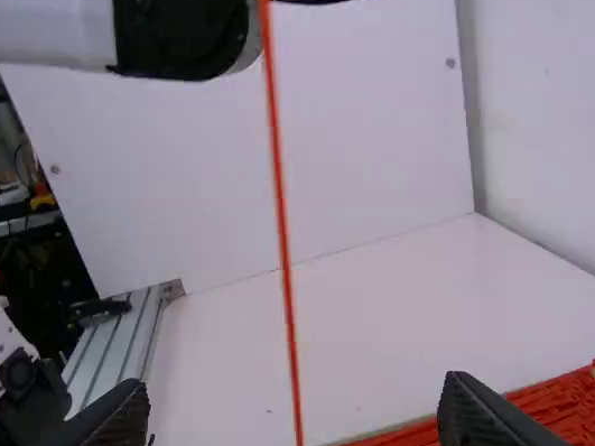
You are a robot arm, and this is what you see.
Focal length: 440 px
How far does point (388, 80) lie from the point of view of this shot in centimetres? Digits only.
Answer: 80.2
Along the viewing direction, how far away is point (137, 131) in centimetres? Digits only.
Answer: 75.4
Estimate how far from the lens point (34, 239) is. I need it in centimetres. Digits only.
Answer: 160.4
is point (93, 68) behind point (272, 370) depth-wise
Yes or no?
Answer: no
